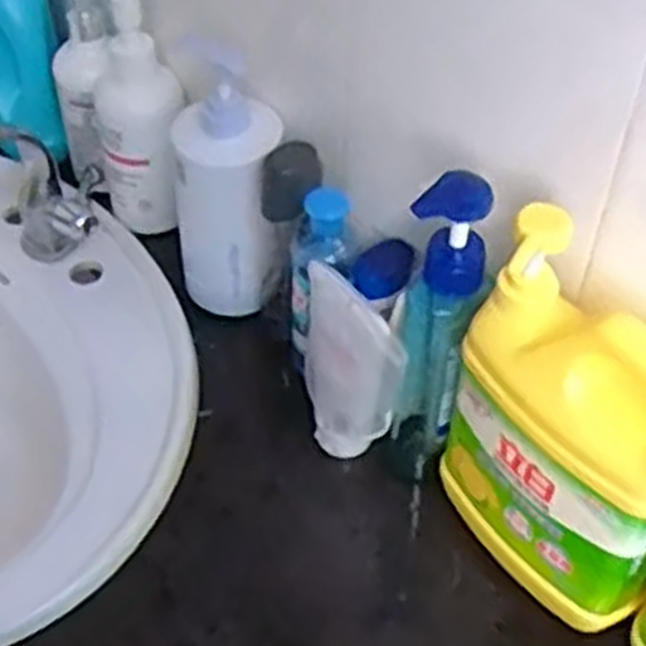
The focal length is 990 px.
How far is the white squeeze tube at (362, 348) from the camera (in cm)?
66.7
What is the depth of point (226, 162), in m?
0.71
